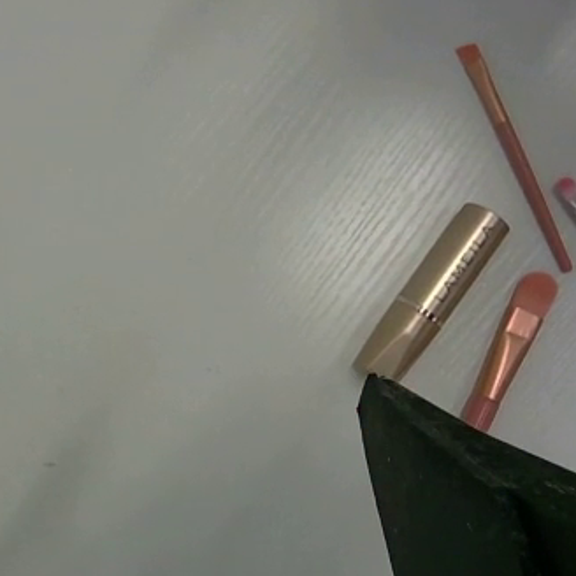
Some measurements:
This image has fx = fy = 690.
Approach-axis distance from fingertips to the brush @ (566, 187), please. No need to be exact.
Looks like 13 centimeters.
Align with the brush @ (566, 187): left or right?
I'm going with right.
